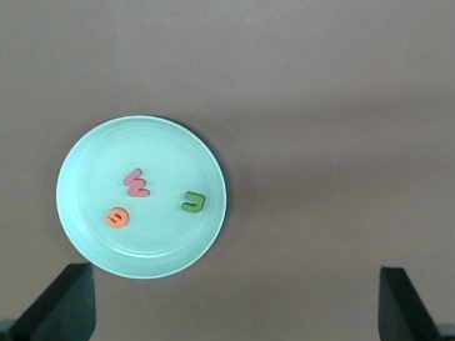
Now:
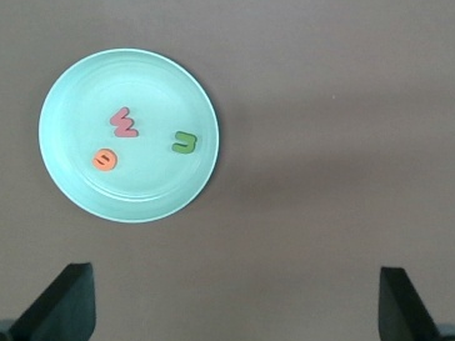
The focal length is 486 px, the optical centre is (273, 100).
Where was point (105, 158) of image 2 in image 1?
[118, 216]
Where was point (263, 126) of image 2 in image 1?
[268, 187]
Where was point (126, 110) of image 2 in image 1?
[139, 171]
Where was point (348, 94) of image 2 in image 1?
[348, 157]
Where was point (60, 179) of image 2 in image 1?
[75, 236]
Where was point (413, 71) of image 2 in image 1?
[409, 136]
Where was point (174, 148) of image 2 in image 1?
[183, 207]
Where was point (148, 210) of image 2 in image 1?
[158, 266]
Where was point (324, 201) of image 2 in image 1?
[325, 258]
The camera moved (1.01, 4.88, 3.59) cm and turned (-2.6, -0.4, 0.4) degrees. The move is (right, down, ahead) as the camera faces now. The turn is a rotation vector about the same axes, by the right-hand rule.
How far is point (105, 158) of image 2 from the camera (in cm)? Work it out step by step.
In image 1: (118, 216)
Lens distortion: small
Without the rotation = (118, 216) rotated by (2.6, 0.4, -0.4) degrees = (124, 194)
Shift in y = 194 - 158 = 36 px
Pixels from centre = 194 - 100 = 94 px
Depth = (focal length * move down - pixels from centre * move ahead) / shift = (486 * 4.88 - 94 * 3.59) / 36 = (2371.68 - 337.46) / 36 = 2034.22 / 36 = 56.5 cm
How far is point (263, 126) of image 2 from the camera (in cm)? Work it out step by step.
In image 1: (268, 187)
Lens distortion: small
Without the rotation = (268, 187) rotated by (2.6, 0.4, -0.4) degrees = (272, 164)
Shift in y = 164 - 126 = 38 px
Pixels from centre = 164 - 100 = 64 px
Depth = (focal length * move down - pixels from centre * move ahead) / shift = (486 * 4.88 - 64 * 3.59) / 38 = (2371.68 - 229.76) / 38 = 2141.92 / 38 = 56.4 cm
